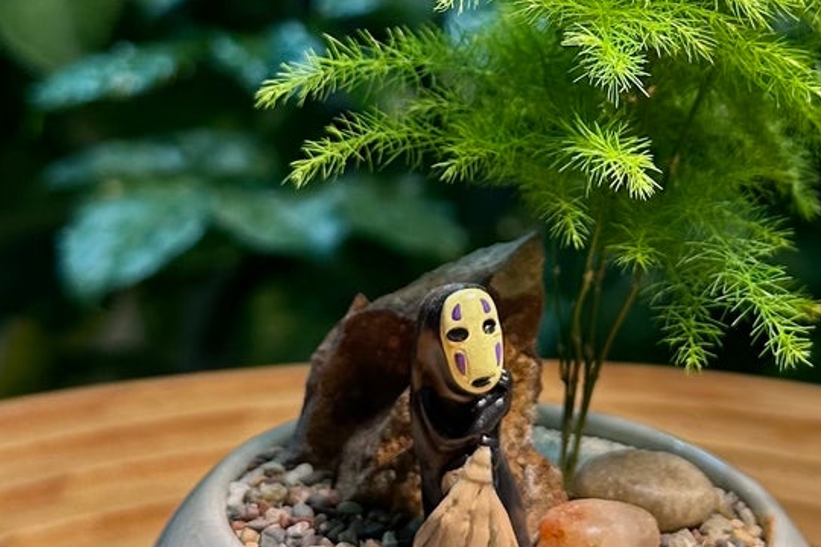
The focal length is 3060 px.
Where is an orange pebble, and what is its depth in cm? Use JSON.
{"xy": [598, 535], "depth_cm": 45.1}
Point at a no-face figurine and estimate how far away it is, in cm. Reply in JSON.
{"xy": [464, 441], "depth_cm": 43.7}
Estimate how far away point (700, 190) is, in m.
0.47
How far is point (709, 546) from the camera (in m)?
0.46
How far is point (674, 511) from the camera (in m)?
0.47
